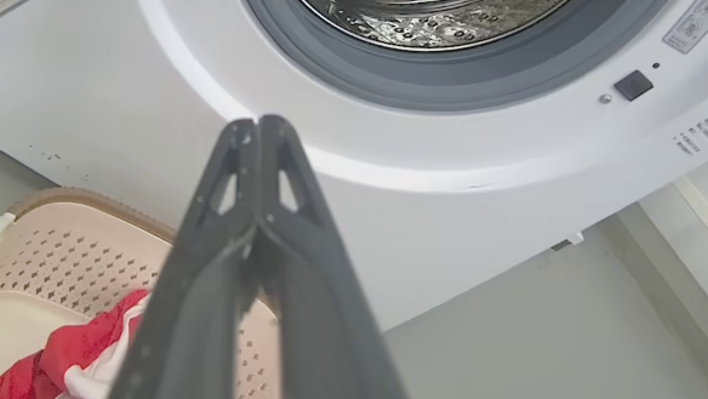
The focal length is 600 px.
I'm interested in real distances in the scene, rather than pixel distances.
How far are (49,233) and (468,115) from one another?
37.4cm

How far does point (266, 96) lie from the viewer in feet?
1.708

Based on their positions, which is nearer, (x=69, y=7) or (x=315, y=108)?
(x=69, y=7)

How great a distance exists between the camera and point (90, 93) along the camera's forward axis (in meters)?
0.506

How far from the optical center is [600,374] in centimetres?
130.8

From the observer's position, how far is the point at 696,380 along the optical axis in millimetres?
1656

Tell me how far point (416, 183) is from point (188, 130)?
0.712ft

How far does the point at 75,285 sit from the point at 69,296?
0.014 meters

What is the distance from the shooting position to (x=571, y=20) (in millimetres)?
490

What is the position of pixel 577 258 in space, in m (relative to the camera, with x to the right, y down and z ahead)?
(0.528, 0.135, 1.558)

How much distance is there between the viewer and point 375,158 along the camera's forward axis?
567 mm

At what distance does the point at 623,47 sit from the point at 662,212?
1.614 m

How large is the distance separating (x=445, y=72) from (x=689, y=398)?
1.364m

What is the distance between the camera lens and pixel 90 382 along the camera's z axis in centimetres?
44.7

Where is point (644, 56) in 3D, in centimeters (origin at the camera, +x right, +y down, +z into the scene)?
(22.7, -11.4, 49.0)

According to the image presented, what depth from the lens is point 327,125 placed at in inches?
21.37

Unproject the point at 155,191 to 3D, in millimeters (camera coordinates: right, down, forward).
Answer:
(-201, -7, 589)

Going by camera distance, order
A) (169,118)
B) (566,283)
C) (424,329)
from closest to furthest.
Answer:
1. (169,118)
2. (424,329)
3. (566,283)

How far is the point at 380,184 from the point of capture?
0.572 m

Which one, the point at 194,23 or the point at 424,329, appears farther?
the point at 424,329

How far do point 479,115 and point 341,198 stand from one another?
149 mm

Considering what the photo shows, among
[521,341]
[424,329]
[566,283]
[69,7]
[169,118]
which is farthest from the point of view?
[566,283]
